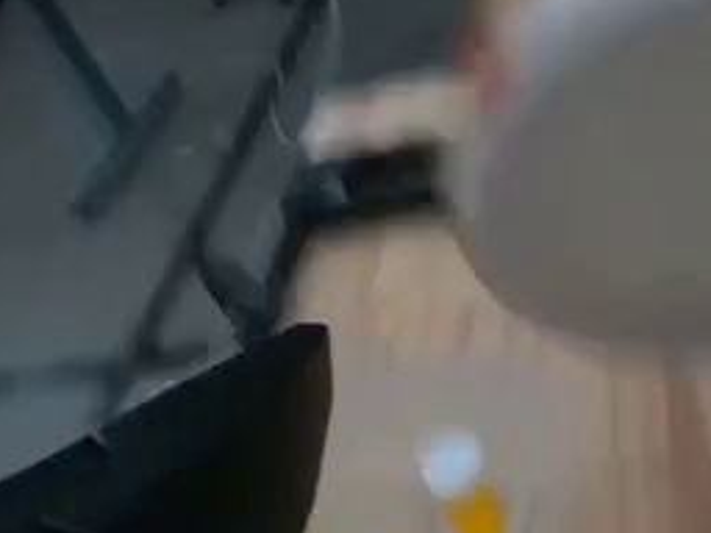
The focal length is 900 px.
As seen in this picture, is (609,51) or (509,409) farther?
(509,409)

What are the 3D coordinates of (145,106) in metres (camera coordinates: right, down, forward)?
(-0.708, -0.561, 3.299)

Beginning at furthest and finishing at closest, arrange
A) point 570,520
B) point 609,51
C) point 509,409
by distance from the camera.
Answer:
point 509,409, point 570,520, point 609,51

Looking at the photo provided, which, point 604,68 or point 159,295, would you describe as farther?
point 159,295

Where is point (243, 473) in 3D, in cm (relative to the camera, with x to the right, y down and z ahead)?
(-0.9, 1.8, 8.3)

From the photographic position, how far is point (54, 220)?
2.960 m

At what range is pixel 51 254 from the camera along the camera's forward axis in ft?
9.168

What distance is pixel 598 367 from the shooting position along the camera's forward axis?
0.472m

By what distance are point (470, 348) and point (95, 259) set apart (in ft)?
7.519

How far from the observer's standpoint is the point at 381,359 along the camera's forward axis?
0.545 metres

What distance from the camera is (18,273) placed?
9.123ft

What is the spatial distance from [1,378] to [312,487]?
2.467m

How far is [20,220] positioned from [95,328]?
2.649ft

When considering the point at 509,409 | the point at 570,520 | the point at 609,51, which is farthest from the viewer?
the point at 509,409

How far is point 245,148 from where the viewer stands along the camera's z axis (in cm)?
281.7

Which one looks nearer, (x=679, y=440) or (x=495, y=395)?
(x=679, y=440)

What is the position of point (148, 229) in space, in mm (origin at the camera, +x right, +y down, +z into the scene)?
(-563, -110, 2683)

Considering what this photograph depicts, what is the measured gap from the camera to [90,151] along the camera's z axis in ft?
10.618

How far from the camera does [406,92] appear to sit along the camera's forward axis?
0.776 m

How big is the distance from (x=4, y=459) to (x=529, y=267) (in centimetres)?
226.4

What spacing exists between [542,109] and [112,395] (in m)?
2.196

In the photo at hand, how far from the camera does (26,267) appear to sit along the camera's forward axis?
9.166ft

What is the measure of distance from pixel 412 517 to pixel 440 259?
7.55 inches
